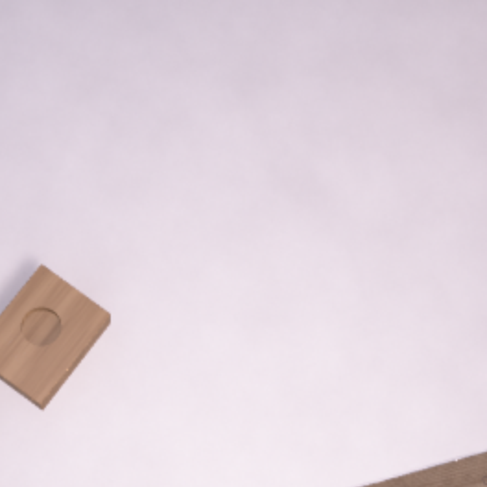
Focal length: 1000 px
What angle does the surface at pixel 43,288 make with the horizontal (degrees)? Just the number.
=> 0
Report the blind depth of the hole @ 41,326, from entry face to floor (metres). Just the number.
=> 0.01
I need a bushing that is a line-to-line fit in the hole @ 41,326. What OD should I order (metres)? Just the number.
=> 0.03
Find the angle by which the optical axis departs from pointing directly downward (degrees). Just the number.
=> 21
